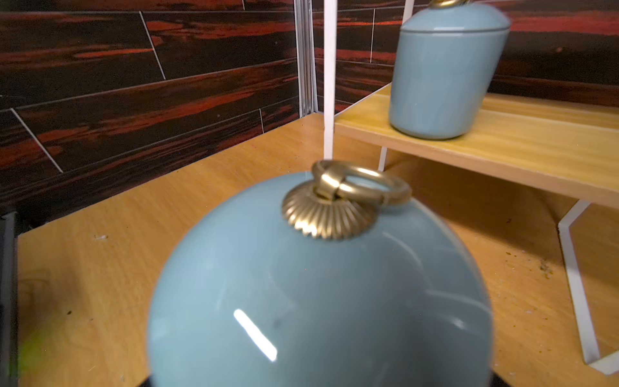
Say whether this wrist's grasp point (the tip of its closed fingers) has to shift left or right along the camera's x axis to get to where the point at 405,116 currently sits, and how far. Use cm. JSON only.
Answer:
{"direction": "right", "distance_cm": 7.9}

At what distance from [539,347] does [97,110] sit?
0.737m

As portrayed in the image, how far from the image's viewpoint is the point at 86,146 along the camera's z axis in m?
0.431

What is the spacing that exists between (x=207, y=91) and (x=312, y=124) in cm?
29.3

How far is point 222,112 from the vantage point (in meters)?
0.594

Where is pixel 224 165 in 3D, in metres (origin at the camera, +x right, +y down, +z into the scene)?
(-0.202, -0.055, 0.496)

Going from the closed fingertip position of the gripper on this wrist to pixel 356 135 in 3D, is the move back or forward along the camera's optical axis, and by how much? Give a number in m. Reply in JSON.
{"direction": "forward", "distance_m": 0.125}

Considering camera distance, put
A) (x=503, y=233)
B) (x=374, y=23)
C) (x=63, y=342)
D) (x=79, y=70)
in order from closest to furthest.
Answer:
(x=63, y=342) < (x=503, y=233) < (x=79, y=70) < (x=374, y=23)

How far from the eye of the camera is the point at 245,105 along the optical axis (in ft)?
2.071

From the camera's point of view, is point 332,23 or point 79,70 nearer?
point 332,23

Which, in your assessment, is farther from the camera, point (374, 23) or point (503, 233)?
point (374, 23)

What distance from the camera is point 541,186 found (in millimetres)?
152

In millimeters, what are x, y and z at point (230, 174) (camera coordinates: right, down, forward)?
(-178, -34, 467)

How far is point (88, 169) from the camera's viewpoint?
0.445 metres

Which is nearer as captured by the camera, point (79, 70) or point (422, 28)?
point (422, 28)

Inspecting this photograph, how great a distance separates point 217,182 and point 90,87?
10.99 inches

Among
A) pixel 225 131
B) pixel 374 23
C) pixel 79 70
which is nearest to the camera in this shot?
pixel 79 70

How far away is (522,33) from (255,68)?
1.920ft

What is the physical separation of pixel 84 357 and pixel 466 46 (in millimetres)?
421

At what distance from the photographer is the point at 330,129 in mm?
234

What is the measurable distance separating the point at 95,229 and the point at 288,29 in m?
0.636

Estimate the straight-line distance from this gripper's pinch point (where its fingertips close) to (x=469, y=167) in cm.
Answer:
16.2

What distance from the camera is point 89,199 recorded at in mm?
462

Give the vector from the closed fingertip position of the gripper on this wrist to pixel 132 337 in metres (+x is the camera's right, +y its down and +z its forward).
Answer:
(-0.192, 0.093, 0.134)

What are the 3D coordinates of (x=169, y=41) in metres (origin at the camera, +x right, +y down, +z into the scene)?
(-0.308, -0.299, 0.461)

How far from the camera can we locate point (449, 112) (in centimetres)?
17.3

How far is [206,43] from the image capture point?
0.508 m
